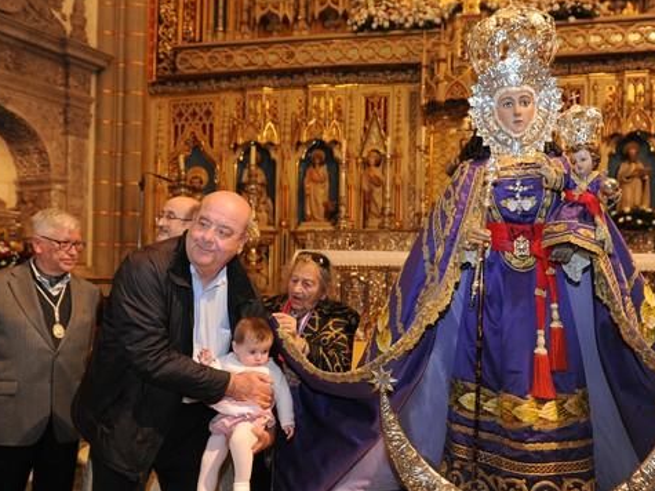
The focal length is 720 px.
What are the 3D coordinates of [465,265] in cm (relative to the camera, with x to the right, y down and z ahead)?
(65, 9, 339)

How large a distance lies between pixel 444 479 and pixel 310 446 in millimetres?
663

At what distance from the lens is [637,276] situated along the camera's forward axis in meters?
3.31

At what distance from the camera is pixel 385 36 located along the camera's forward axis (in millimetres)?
11478

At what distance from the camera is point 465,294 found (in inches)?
133

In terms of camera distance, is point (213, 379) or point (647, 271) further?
point (647, 271)

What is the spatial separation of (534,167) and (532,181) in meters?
0.06

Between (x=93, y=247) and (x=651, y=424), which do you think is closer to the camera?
(x=651, y=424)

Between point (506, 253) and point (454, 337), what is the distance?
46 centimetres

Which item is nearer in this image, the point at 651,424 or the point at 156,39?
the point at 651,424

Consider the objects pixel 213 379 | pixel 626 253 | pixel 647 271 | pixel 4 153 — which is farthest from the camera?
pixel 4 153

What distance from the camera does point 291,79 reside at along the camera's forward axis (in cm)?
1208

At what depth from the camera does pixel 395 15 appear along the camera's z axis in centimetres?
1142

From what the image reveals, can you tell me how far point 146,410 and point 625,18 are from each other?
1006 centimetres

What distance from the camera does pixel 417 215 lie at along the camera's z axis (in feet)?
37.2

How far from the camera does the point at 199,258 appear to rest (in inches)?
112

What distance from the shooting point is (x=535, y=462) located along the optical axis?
310 cm

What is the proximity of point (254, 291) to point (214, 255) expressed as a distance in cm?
39

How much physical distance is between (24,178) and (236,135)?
3.37 metres

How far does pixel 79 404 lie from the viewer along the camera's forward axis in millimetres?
3046

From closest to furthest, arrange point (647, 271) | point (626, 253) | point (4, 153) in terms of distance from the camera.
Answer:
point (626, 253) → point (647, 271) → point (4, 153)

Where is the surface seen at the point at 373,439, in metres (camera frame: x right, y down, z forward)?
(0.21, 0.91, 3.39)

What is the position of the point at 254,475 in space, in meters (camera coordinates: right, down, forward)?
(-0.37, 1.18, 3.68)
